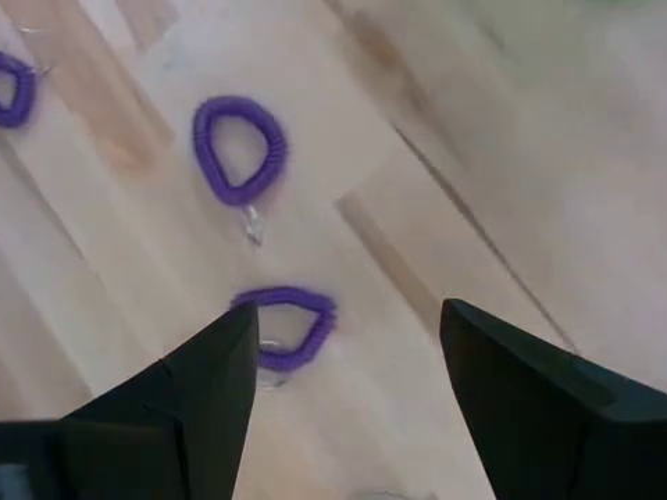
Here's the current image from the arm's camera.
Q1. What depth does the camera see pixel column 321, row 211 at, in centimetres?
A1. ~21.7 cm

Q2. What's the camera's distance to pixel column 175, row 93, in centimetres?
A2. ~23.2 cm

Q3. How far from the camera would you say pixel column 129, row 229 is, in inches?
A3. ~9.5 in

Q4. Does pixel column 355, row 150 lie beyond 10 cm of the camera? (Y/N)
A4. Y

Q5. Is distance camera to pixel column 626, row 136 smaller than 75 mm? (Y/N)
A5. N

